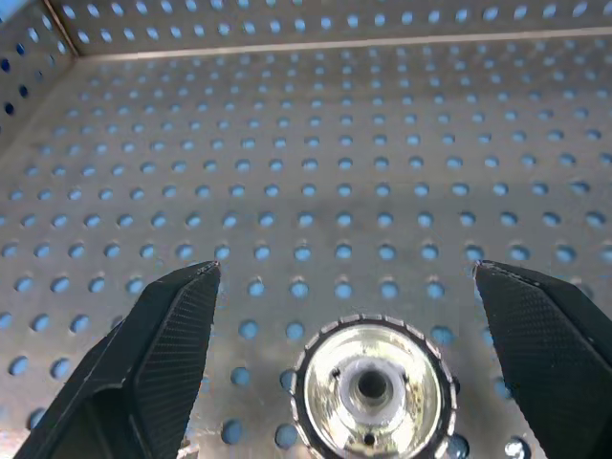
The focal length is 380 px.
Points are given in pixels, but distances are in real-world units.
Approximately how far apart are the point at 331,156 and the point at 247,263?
0.250 ft

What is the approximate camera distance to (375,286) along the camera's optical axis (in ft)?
0.522

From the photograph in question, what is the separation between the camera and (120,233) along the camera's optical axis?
0.184 m

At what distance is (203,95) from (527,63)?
0.206 meters

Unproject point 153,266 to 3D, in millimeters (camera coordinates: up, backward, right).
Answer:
(-17, -171, -66)

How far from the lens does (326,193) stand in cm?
19.0

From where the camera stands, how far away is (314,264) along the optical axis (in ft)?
0.550

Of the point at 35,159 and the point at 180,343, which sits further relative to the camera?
the point at 35,159

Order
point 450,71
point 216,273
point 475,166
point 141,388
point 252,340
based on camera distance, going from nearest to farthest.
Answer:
point 141,388 < point 216,273 < point 252,340 < point 475,166 < point 450,71

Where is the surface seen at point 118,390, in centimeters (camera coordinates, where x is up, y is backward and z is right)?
(-2.4, -5.7, -2.7)

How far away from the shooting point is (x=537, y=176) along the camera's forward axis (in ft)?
0.610

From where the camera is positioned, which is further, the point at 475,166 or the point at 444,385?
the point at 475,166

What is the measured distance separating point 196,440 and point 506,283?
0.111 meters

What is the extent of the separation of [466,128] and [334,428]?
0.171 metres

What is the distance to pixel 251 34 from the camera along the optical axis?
10.57 inches

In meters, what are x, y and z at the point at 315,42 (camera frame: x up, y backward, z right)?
(0.131, -0.266, 0.011)

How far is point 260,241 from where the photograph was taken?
6.92 inches

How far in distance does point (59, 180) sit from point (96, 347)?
18.2 cm

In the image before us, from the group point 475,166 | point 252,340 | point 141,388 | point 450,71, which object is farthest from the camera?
point 450,71

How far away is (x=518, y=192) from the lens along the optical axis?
18.1 cm

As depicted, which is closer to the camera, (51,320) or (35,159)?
(51,320)

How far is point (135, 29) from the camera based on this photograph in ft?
0.875

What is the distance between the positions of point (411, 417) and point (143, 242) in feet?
0.447
